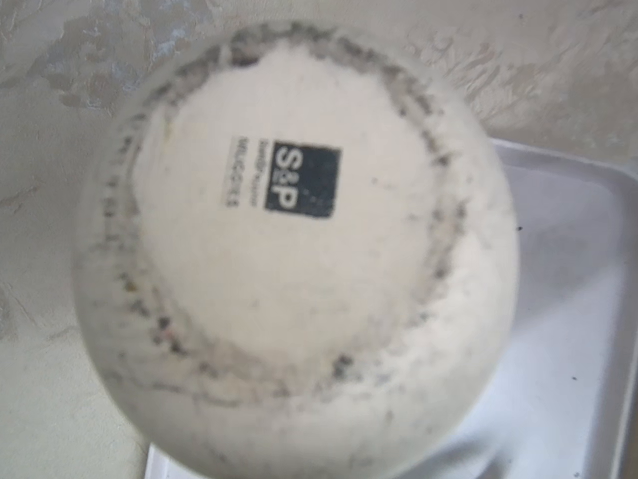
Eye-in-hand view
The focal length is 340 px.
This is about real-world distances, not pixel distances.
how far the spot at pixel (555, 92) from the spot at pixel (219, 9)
20.9 cm.
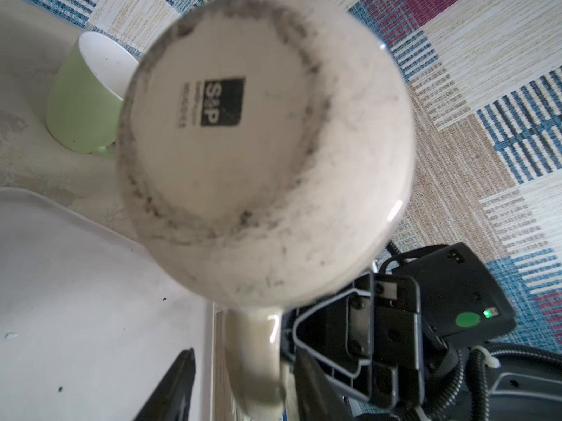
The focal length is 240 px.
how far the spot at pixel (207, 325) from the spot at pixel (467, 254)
28.9 cm.
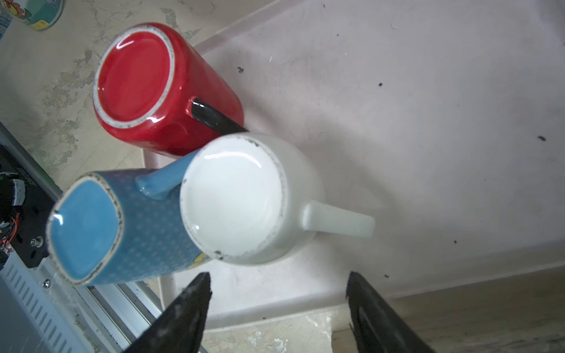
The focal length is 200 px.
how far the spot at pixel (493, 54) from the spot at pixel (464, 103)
4.3 cm.
